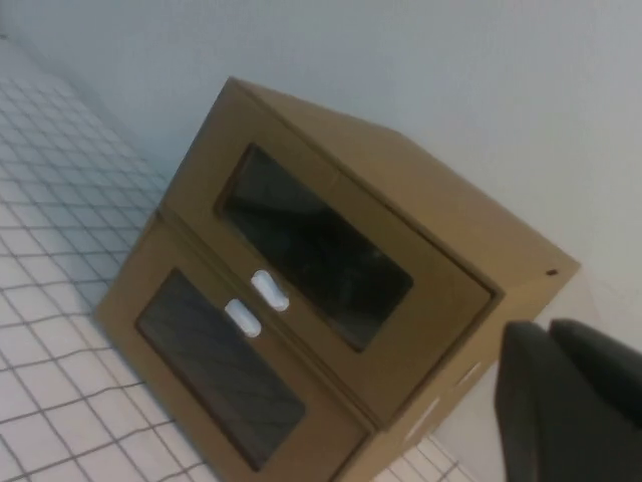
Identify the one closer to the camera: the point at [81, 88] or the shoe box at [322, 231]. shoe box at [322, 231]
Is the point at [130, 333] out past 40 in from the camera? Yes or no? No
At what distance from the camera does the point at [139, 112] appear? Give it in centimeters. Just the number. 102.0
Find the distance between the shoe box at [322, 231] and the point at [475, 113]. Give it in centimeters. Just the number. 35.8
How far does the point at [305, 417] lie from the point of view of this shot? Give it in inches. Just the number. 19.3
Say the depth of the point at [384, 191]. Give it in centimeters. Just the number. 45.4
